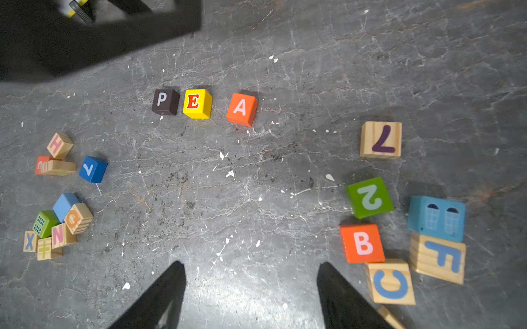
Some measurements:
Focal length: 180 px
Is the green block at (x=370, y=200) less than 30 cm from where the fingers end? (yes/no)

yes

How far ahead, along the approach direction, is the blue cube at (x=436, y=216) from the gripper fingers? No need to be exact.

5 cm in the pointing direction.

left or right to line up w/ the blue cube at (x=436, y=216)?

Right.

